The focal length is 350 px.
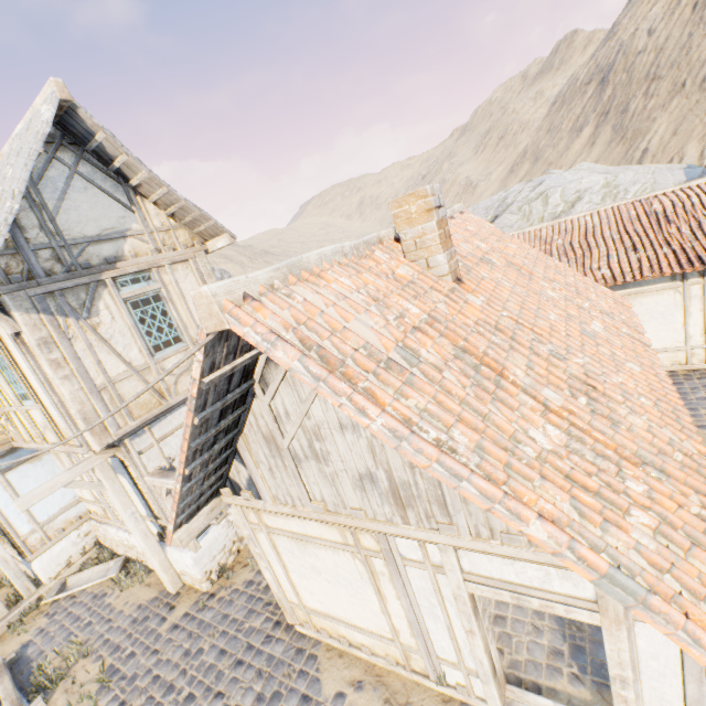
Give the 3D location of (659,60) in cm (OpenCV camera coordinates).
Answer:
(3458, -3308, 3988)

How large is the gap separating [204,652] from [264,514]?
3.61m

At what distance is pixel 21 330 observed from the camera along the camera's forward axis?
586cm

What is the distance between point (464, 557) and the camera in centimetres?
369

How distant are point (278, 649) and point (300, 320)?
21.3 feet

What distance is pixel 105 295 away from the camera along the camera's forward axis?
6.89 meters

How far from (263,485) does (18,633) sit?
9.07 m

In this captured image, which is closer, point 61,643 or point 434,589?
point 434,589

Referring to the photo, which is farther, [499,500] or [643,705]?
[643,705]

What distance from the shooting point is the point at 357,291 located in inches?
131

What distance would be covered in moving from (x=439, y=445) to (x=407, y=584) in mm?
2972

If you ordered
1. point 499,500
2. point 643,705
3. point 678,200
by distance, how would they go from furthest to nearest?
1. point 678,200
2. point 643,705
3. point 499,500

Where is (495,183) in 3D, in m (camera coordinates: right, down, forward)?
(27.37, -32.44, 67.62)

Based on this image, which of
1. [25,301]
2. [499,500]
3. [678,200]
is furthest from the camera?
[678,200]

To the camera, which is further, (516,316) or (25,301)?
(25,301)

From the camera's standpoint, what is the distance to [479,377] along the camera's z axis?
118 inches

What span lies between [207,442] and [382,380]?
2.42 metres

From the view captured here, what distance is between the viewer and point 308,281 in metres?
3.19

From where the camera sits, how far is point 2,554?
8.89 metres

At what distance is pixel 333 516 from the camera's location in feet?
13.9

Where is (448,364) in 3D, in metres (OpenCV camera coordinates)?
(0.80, 0.10, 2.95)

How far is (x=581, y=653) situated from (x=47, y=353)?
30.7 ft

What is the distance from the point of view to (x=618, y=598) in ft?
6.50
